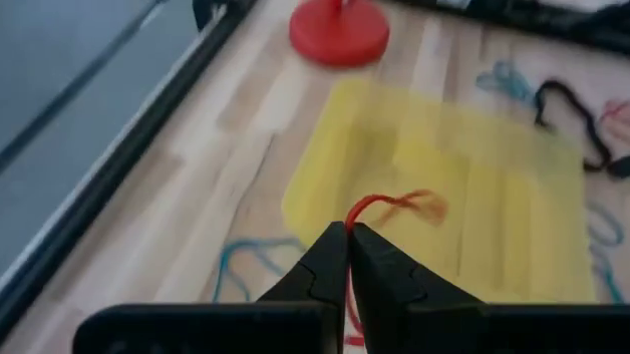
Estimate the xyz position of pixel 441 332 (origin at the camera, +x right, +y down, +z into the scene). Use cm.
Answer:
(1.7, 2.1, 4.4)

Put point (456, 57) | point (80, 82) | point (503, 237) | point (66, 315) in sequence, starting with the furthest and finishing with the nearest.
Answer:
point (80, 82) → point (456, 57) → point (503, 237) → point (66, 315)

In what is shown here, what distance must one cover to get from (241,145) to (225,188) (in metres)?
0.057

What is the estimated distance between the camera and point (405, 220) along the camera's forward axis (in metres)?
0.339

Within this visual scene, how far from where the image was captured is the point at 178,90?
40.0 cm

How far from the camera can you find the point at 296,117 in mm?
404

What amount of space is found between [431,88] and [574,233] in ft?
0.785

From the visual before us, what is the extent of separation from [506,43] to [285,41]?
1.124ft

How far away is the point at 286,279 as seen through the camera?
0.220 feet

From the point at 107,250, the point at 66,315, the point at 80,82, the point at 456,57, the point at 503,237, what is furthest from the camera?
the point at 80,82

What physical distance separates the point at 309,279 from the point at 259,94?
384mm

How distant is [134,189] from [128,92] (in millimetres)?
1488

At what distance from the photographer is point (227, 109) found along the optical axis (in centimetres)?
40.6

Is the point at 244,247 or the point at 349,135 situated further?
the point at 349,135

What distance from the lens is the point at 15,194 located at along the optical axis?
1.263 meters

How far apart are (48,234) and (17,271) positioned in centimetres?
3.6

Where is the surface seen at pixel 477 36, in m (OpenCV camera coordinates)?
(0.255, -0.221, 0.506)

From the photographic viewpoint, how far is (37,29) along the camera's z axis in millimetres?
1769

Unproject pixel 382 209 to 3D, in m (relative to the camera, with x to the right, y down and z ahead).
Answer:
(0.072, 0.034, 0.344)

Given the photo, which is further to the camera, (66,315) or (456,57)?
(456,57)

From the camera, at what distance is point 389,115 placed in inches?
16.19

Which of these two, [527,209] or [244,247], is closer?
[244,247]

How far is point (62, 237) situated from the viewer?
30.4 centimetres
